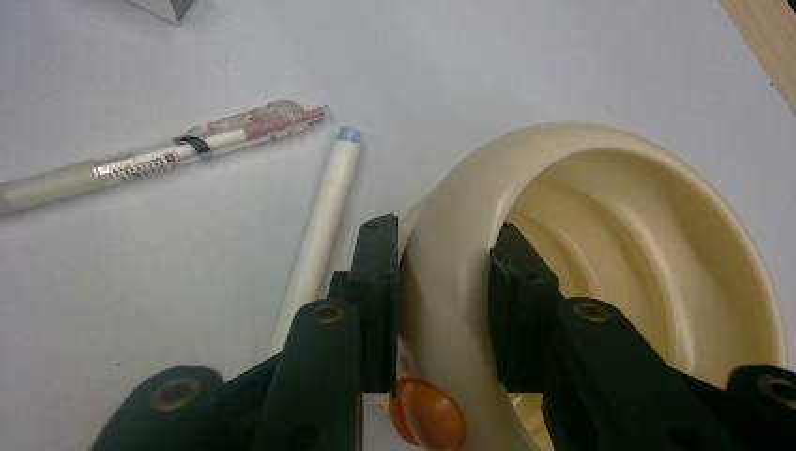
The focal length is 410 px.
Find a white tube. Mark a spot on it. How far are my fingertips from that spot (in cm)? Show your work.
Where the fingertips would meet: at (429, 256), depth: about 11.2 cm
White tube: at (305, 286), depth: about 16.3 cm
Forward = object depth - fingertip depth = 16.3 - 11.2 = 5.1 cm
Right of the fingertips: about -4.5 cm
Down from the fingertips: about 1.6 cm
Total distance = sqrt(forward^2 + right^2 + down^2) = sqrt(5.1^2 + (-4.5)^2 + 1.6^2) = 7.0 cm
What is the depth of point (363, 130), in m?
0.19
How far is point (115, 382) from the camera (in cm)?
15.3
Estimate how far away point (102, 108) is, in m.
0.17
